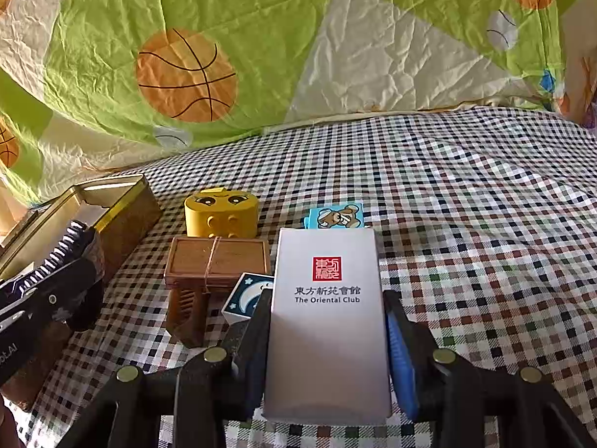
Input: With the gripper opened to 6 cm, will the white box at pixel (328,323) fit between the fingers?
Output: Yep
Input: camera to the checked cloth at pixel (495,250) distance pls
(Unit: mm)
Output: Its depth is about 194 mm.
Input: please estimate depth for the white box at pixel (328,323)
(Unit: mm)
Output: It's roughly 99 mm from the lens.
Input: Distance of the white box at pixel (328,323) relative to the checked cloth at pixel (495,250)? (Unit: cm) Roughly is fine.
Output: I get 15 cm.
